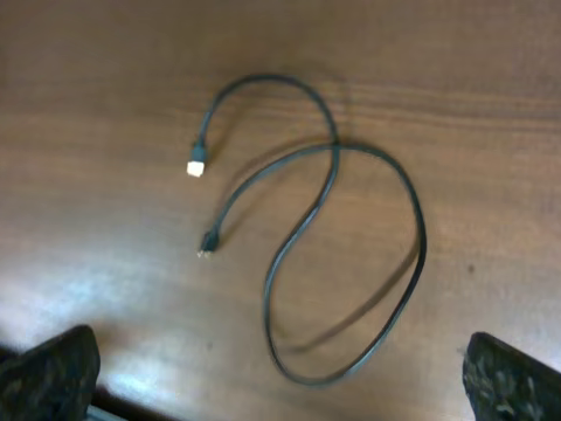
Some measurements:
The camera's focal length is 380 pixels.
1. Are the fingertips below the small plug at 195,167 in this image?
yes
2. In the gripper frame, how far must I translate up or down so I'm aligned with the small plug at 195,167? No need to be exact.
down 5 centimeters
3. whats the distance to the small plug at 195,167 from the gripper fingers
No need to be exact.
31 centimeters
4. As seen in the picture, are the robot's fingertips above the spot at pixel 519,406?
yes
